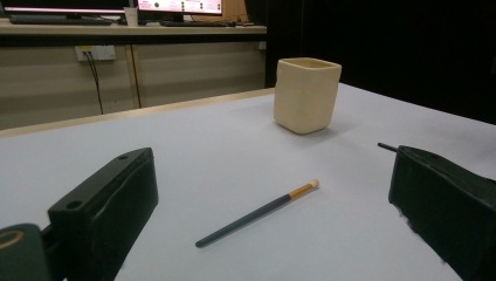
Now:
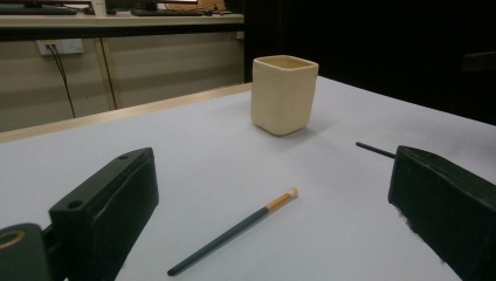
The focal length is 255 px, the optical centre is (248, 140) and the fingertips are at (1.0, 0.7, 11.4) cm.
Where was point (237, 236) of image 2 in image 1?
[261, 218]
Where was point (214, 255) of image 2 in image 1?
[239, 233]
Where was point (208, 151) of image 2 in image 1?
[232, 145]
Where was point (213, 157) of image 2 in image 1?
[236, 150]
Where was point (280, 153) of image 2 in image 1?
[301, 150]
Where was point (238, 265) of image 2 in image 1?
[261, 242]
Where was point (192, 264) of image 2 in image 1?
[219, 238]
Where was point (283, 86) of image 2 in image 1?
[307, 84]
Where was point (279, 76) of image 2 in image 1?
[303, 75]
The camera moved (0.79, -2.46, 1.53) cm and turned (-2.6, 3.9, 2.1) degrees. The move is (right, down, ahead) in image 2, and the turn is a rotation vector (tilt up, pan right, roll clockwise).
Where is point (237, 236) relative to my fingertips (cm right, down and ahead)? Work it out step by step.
Same point in image 1: (261, 218)
Lens distortion: small
Without the rotation = (261, 218) rotated by (2.6, -3.9, -2.1) degrees = (246, 205)
Disparity in y = 205 − 236 = -31 px
Pixels from centre = 205 − 140 = 65 px
Depth = (focal length × move down − pixels from centre × move ahead) / disparity = (255 × (-2.46) − 65 × 1.53) / (-31) = (-627.3 − 99.45) / (-31) = -726.75 / (-31) = 23.4 cm
Right of the camera = (x − centre x) × depth / focal length = (237 − 248) × 23.4 / 255 = -1.0 cm
Down from the camera = (y − centre y) × depth / focal length = (236 − 140) × 23.4 / 255 = 8.8 cm
Offset = (right, down, depth) − fingertips = (-1.0, 8.8, 23.4) − (1.0, 0.7, 11.4) = (-2.0, 8.1, 12.0) cm
If I closed now, would that point be between the fingertips? no
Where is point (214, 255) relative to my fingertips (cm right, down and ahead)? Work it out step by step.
Same point in image 1: (239, 233)
Lens distortion: small
Without the rotation = (239, 233) rotated by (2.6, -3.9, -2.1) degrees = (225, 221)
Disparity in y = 221 − 255 = -34 px
Pixels from centre = 221 − 140 = 81 px
Depth = (focal length × move down − pixels from centre × move ahead) / disparity = (255 × (-2.46) − 81 × 1.53) / (-34) = (-627.3 − 123.93) / (-34) = -751.23 / (-34) = 22.1 cm
Right of the camera = (x − centre x) × depth / focal length = (214 − 248) × 22.1 / 255 = -2.9 cm
Down from the camera = (y − centre y) × depth / focal length = (255 − 140) × 22.1 / 255 = 10.0 cm
Offset = (right, down, depth) − fingertips = (-2.9, 10.0, 22.1) − (1.0, 0.7, 11.4) = (-3.9, 9.3, 10.7) cm
If I closed now, would that point be between the fingertips? no
